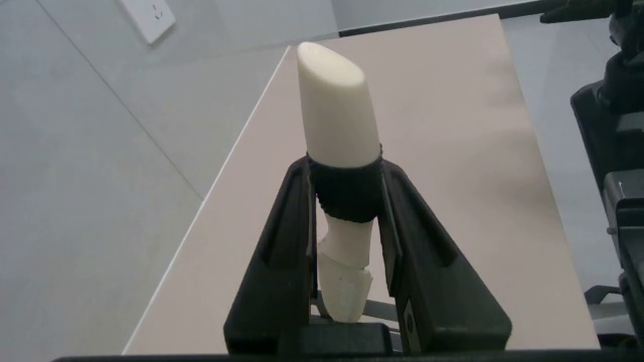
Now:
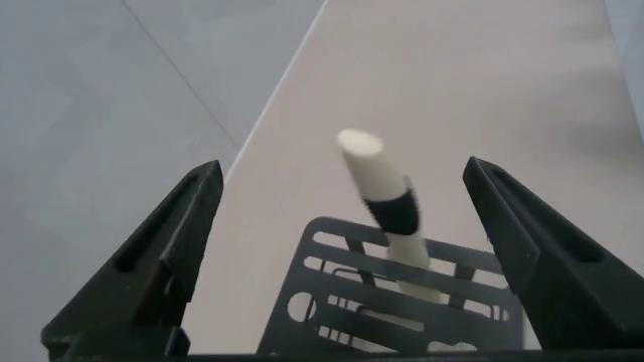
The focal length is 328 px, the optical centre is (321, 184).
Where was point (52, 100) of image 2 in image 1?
out of view
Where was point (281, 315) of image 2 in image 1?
out of view
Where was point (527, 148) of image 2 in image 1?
[465, 199]
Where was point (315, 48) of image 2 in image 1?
[271, 95]
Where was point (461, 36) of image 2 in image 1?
[404, 94]
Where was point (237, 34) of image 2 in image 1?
[196, 83]
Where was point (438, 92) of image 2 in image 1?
[386, 144]
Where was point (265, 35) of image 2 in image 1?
[223, 84]
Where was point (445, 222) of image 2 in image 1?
hidden
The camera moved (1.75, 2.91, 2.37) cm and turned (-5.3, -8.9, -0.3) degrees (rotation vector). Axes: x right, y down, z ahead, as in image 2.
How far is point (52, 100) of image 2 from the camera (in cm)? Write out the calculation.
Same point in image 1: out of view, so can't triangulate
Estimated depth ≈ 37.0 cm
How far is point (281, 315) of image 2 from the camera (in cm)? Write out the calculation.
Same point in image 1: out of view, so can't triangulate
Estimated depth ≈ 18.2 cm
